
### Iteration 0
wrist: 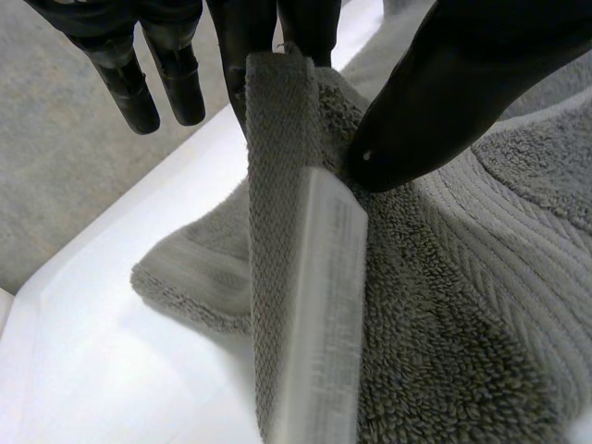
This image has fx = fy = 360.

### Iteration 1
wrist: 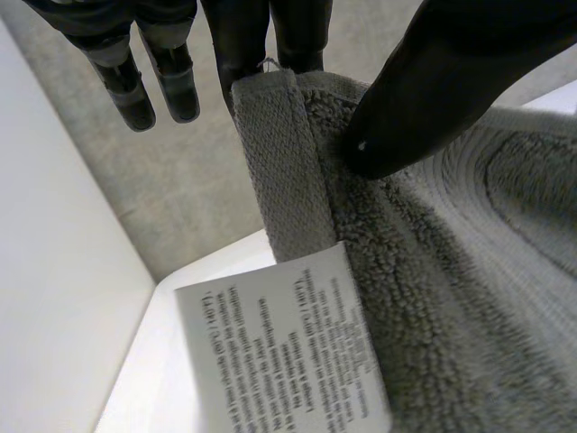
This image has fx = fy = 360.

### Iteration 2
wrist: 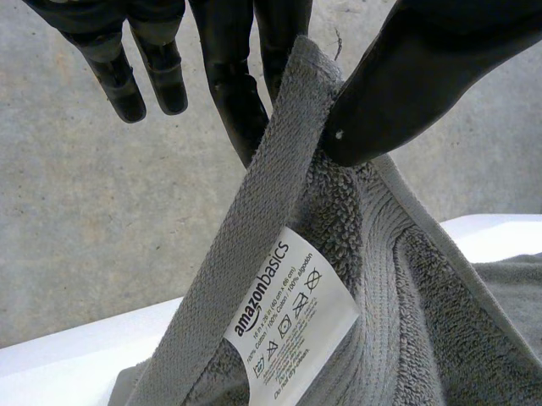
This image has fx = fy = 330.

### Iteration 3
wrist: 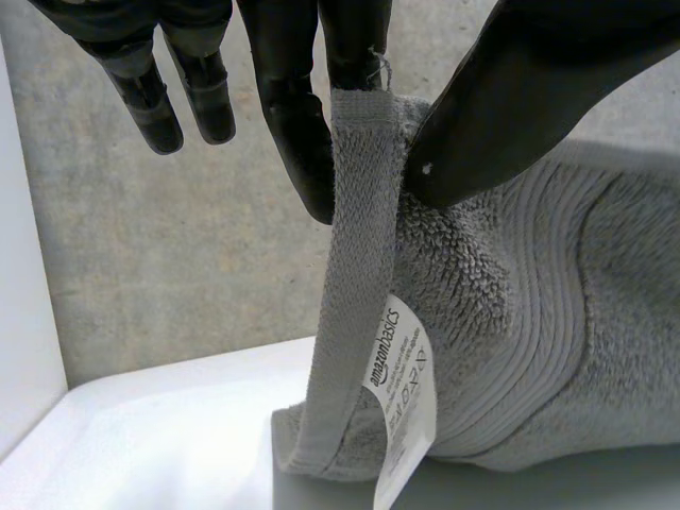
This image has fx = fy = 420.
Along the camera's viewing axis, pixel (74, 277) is 617 millimeters out.
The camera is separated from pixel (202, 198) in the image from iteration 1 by 667 millimeters.
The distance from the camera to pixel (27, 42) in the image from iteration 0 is 516 millimeters.
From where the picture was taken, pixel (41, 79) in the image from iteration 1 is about 575 millimeters away.
